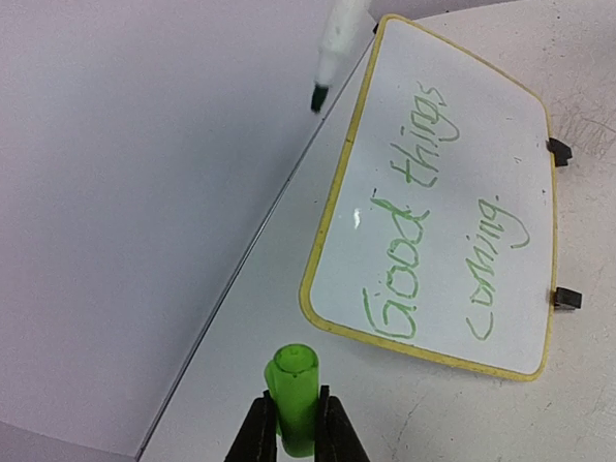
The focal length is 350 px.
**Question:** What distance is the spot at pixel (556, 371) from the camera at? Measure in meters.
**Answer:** Somewhere near 0.23 meters.

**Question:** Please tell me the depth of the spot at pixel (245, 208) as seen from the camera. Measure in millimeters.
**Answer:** It's 654 millimeters away.

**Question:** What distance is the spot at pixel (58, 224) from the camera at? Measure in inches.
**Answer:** Its depth is about 18 inches.

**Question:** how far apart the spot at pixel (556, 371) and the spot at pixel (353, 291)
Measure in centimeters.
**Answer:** It comes to 20 centimeters.

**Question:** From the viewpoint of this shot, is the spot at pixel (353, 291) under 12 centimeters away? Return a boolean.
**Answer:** False

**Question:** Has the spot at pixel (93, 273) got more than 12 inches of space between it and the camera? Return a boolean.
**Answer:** True

